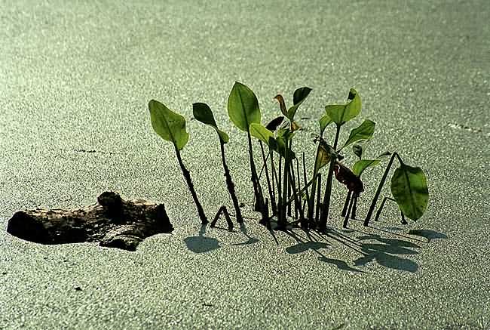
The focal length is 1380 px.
The distance from the camera to the plant stem near (329, 186) is 9 ft.
From where the picture was taken, the seedling cluster is about 9 ft away.
In this image, the depth of the small green sprout near (243, 121) is roughly 9 ft.
